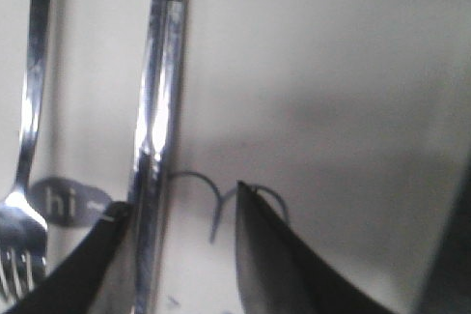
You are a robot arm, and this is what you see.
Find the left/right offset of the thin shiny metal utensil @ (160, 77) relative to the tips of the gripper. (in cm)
left: 0.9
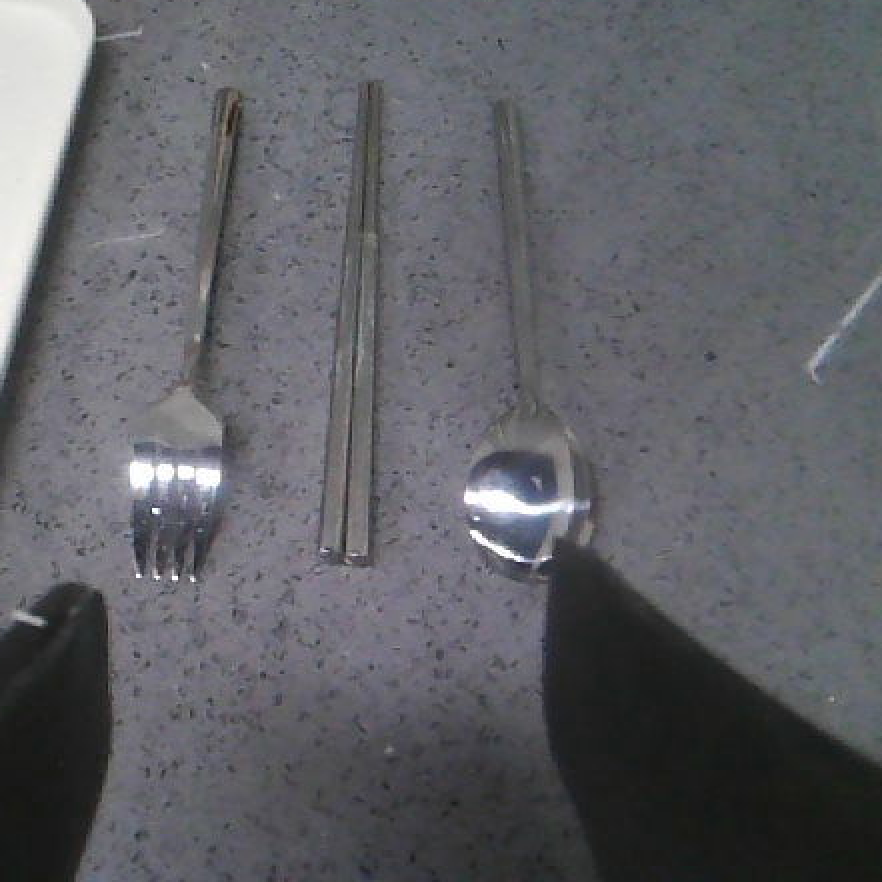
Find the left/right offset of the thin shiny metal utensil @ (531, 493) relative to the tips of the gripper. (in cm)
right: 5.6
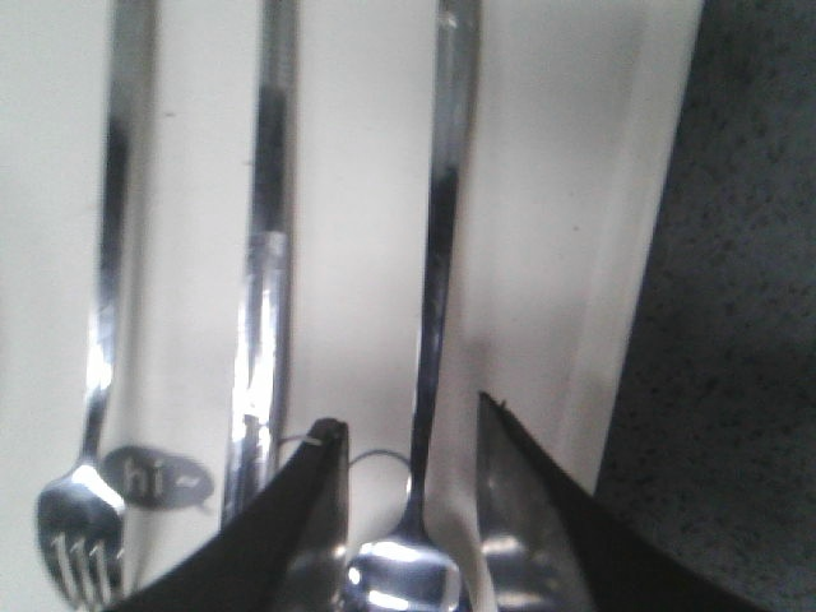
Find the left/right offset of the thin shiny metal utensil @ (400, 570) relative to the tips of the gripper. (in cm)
left: 0.4
